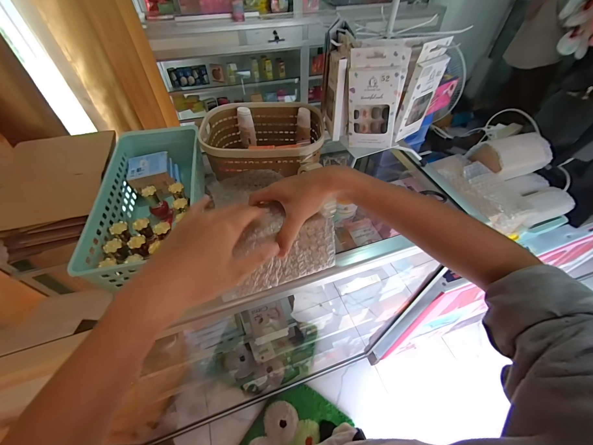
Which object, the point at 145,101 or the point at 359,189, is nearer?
the point at 359,189

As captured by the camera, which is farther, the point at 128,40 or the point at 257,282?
the point at 128,40

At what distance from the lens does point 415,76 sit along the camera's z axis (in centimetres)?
36.1

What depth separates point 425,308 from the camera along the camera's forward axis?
710 millimetres

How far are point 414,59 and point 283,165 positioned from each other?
24.2 cm

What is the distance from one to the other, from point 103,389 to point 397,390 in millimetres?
1255

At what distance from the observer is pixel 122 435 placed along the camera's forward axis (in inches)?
35.12

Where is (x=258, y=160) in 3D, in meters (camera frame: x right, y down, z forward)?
(-0.064, -0.105, 0.430)

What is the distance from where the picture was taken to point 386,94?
1.185 ft

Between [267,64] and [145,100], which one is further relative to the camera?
[267,64]

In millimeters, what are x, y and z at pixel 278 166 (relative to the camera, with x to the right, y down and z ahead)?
(-30, -95, 434)

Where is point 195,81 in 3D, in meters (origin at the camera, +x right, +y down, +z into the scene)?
(-0.617, -0.862, 1.561)

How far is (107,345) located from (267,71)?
71.30 inches

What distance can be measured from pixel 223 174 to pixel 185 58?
5.125 feet

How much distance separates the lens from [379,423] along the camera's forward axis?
1.048 meters

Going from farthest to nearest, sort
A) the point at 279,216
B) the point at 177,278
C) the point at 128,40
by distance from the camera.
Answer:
the point at 128,40
the point at 279,216
the point at 177,278

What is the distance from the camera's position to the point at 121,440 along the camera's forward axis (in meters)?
0.884

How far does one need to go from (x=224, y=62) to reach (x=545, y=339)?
5.974 feet

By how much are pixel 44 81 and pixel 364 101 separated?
4.052 feet

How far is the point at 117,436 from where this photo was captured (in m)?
0.879

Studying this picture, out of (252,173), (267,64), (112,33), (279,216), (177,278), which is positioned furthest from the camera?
(267,64)

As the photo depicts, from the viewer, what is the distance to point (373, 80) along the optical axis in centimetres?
35.2

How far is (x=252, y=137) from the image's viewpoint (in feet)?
1.734
